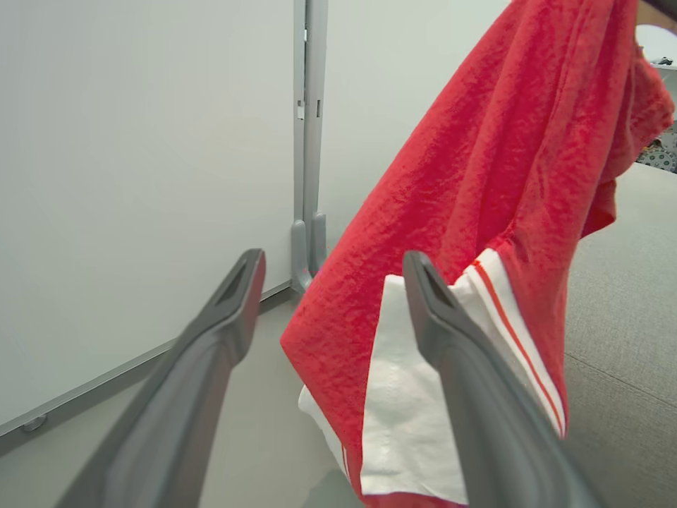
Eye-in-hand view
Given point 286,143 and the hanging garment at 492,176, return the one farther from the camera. Point 286,143 is more distant.
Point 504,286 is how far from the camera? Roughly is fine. Approximately 19 cm.
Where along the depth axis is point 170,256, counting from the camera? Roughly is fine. 60 cm or so.
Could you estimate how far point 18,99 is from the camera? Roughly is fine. Looks like 37 cm.
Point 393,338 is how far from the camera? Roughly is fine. Estimated at 20 cm.
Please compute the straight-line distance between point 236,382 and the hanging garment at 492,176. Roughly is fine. Estimated: 65 cm.
